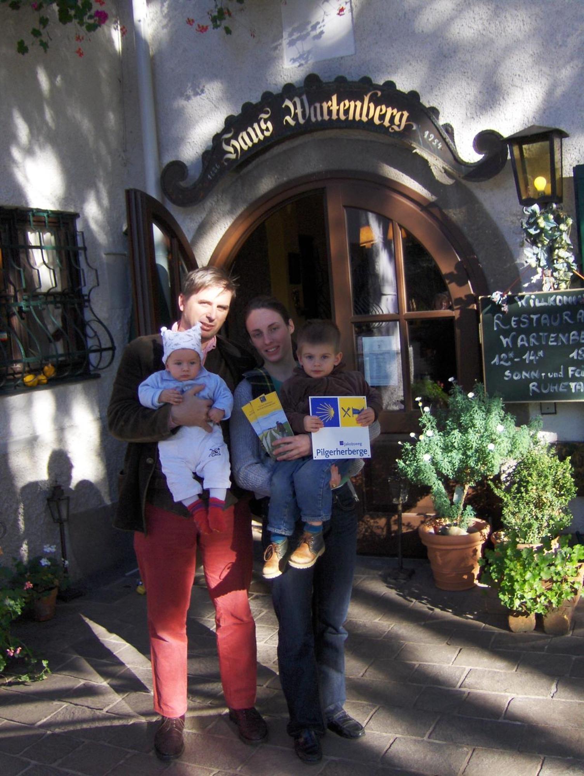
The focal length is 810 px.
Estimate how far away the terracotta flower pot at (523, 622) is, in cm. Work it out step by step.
Edges: (507, 623), (536, 623)
Physical span ≈ 14.5 cm
Apparent span = 536 − 507 = 29 px
Depth = focal length × physical span ÷ apparent span = 810 × 14.5 ÷ 29 = 405.0 cm
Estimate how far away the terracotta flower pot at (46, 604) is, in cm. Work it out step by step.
Edges: (57, 587), (35, 620)
Physical span ≈ 22.7 cm
Apparent span = √((57 − 35)² + (620 − 587)²) = 40 px
Depth = focal length × physical span ÷ apparent span = 810 × 22.7 ÷ 40 = 459.7 cm
